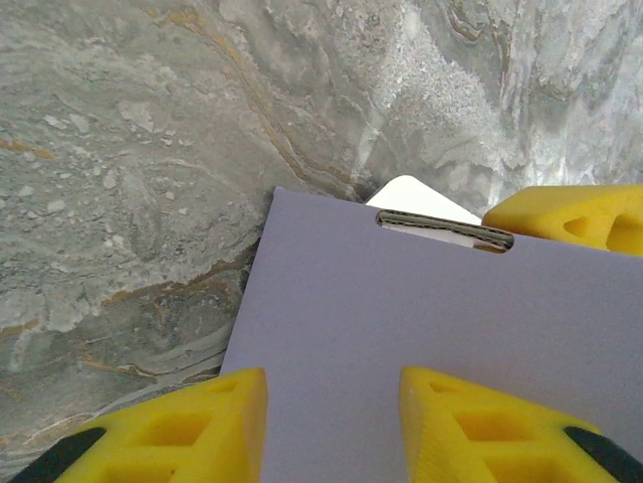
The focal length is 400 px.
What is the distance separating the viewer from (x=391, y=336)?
0.341 ft

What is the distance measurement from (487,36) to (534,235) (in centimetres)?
18.9

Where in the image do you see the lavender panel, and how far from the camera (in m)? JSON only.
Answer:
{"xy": [422, 313], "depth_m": 0.101}

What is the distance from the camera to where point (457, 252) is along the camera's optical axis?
100mm

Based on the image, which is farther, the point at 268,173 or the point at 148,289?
the point at 268,173

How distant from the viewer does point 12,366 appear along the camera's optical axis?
109mm

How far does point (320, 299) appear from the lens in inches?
4.83

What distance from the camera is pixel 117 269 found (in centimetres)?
12.2

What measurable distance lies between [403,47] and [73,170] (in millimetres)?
151

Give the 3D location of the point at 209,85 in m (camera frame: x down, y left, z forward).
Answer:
(-0.052, 0.039, 0.130)

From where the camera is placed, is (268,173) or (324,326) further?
(268,173)

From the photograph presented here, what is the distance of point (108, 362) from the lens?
0.126m

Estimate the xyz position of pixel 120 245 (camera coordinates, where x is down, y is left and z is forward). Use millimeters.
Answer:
(1, 64, 121)

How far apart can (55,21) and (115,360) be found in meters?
0.099

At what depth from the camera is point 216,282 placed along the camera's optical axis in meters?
0.146

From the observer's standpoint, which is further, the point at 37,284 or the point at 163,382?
the point at 163,382

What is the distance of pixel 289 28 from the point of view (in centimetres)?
14.5

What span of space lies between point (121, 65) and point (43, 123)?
0.087 feet
